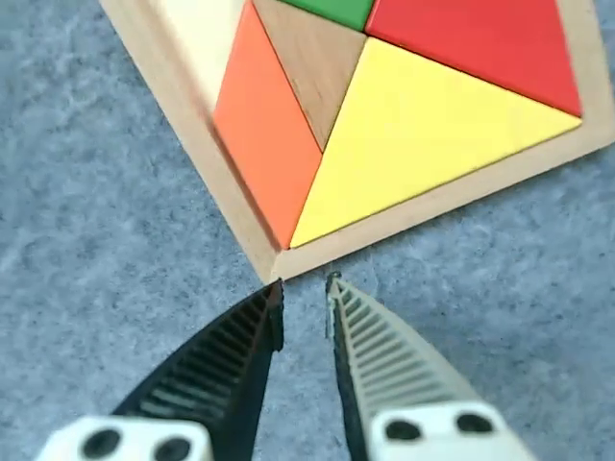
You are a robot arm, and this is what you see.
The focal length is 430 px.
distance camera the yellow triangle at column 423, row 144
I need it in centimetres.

13.0 centimetres.

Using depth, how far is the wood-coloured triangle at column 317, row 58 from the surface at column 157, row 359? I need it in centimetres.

12.8 centimetres.

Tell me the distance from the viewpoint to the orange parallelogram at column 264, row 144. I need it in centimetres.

13.2 centimetres.

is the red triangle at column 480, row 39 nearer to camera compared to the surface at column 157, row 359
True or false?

True.

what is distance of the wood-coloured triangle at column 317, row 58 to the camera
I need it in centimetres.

12.2 centimetres.

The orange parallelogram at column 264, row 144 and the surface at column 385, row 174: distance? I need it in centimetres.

3.8 centimetres.

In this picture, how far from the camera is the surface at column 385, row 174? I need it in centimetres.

13.3 centimetres.

